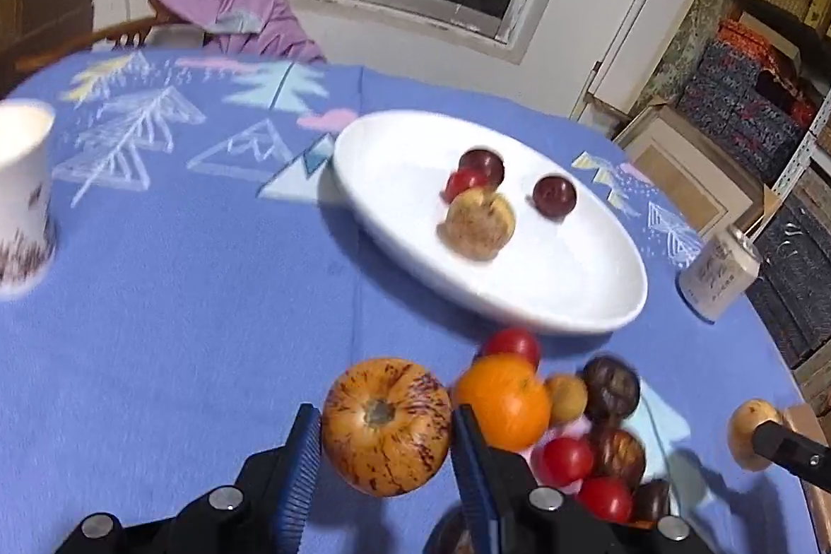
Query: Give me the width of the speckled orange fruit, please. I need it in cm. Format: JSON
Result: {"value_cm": 3.4}
